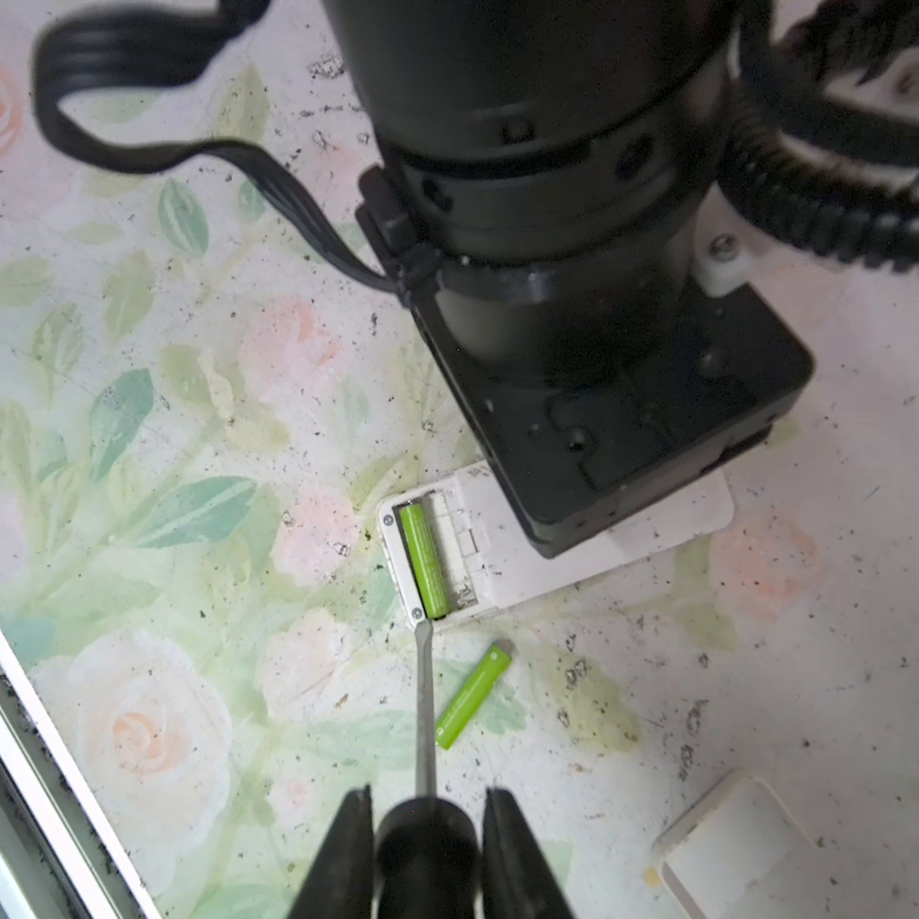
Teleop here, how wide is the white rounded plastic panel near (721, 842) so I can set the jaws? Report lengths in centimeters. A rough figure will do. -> 4 cm.
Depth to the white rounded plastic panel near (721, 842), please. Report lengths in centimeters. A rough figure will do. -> 22 cm.
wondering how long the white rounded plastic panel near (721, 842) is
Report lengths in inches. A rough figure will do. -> 2 in.
